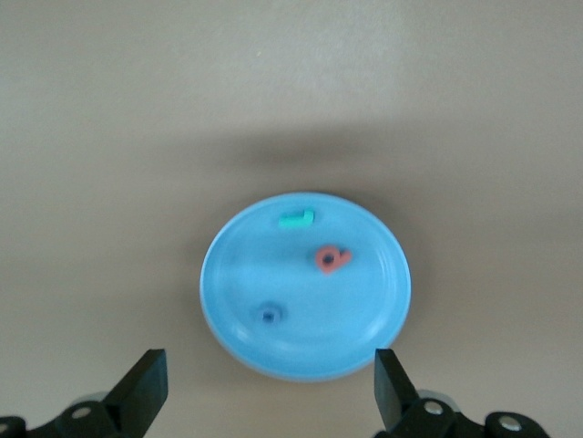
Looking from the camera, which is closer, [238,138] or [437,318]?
[238,138]

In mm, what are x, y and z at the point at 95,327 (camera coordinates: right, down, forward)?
(-217, 113, 381)

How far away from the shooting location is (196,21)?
28.6cm

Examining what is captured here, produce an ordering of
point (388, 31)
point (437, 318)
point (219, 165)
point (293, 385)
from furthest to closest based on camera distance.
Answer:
point (293, 385)
point (437, 318)
point (219, 165)
point (388, 31)

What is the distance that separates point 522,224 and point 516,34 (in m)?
0.165

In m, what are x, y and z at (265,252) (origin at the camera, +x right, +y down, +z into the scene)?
(-0.028, 0.028, 0.341)

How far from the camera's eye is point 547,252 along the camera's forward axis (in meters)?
0.341

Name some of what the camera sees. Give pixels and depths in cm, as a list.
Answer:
- blue plate (364, 306): 35.6 cm

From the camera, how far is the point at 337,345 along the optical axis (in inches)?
14.50

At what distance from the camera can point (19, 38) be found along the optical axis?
29.4 cm

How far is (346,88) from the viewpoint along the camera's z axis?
0.983 ft

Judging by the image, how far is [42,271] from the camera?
14.24 inches

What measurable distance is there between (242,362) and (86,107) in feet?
0.975

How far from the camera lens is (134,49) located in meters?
0.294

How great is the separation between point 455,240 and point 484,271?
47 mm

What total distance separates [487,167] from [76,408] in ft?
1.107

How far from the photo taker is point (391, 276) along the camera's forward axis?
1.107 feet

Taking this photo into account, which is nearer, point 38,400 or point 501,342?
point 501,342
